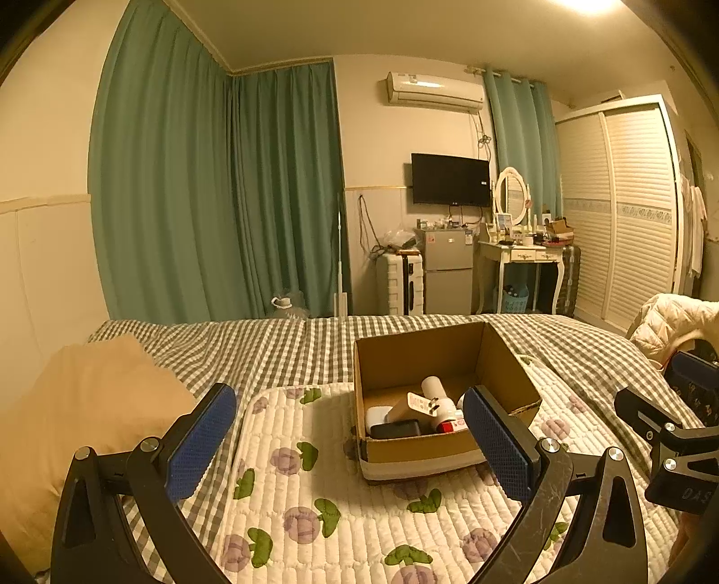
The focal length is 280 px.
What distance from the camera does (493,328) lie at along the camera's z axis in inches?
14.86

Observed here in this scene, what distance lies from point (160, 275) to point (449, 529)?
1.415 m

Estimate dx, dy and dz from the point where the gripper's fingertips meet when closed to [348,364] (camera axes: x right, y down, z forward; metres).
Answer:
(0.001, 0.071, 0.381)

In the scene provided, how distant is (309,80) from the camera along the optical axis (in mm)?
1788

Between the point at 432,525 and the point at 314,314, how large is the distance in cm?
222.5

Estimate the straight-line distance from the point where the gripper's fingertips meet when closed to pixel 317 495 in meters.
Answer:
0.231

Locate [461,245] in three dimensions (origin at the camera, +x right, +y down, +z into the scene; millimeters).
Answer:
(839, -461, 1900)

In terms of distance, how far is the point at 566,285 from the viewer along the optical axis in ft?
6.317

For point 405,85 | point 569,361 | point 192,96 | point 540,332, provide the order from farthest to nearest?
point 405,85
point 192,96
point 540,332
point 569,361

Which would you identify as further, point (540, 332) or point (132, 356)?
point (540, 332)

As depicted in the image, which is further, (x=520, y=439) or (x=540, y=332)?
(x=540, y=332)

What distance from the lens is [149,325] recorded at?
0.691 meters

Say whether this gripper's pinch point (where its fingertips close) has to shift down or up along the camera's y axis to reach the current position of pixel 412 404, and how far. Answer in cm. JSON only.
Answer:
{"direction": "down", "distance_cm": 8.9}

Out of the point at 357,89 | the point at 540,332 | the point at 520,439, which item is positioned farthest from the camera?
the point at 357,89

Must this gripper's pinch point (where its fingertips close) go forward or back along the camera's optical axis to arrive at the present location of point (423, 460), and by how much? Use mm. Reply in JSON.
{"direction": "forward", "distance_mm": 130}

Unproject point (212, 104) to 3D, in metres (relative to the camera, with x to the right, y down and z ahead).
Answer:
(-1.000, -1.504, 1.446)

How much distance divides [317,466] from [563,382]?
0.431 metres

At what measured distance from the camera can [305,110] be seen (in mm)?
1889

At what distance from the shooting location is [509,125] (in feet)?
6.009

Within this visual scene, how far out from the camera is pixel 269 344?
0.567 meters

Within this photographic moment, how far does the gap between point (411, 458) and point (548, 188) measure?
114.85 inches

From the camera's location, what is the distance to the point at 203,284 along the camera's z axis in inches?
59.30

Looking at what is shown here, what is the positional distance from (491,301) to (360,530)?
236.6 cm

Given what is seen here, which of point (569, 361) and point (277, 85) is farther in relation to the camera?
point (277, 85)

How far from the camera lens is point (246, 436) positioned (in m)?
0.338

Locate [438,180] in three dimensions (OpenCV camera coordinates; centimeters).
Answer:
(74.1, -104.1, 201.0)

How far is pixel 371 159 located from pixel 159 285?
1.806 meters
